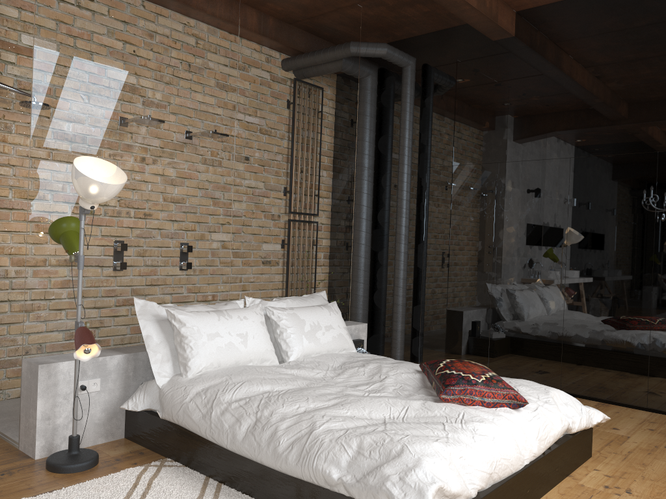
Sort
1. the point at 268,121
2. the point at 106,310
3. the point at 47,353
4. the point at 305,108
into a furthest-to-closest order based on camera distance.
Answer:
the point at 305,108 > the point at 268,121 > the point at 106,310 > the point at 47,353

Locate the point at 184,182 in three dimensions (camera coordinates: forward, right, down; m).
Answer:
(3.87, -1.00, -0.45)

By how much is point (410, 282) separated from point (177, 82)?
3127 mm

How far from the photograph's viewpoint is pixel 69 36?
326cm

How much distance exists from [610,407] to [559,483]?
1851 mm

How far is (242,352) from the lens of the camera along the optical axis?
137 inches

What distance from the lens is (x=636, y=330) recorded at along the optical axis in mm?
4532

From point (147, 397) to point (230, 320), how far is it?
2.10 ft

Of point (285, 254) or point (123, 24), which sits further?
point (285, 254)

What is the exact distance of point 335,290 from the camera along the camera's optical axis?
5108 mm

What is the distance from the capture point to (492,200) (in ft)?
17.5

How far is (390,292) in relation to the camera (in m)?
6.06

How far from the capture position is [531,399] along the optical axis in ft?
10.2

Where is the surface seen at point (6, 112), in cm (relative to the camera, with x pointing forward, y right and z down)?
(399, -226, -95)

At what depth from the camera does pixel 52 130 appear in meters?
3.21

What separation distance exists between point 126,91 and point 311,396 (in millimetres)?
2156

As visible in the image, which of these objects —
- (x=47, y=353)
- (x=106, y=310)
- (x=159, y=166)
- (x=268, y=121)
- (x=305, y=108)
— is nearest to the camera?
(x=47, y=353)

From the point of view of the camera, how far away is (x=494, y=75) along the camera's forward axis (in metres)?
5.35

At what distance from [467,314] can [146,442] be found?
3.27 meters

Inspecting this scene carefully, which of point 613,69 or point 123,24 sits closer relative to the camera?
point 123,24

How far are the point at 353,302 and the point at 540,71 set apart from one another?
2.84 metres

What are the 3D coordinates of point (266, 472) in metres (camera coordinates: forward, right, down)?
(2.59, -0.30, 1.00)

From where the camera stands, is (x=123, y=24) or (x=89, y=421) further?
(x=123, y=24)
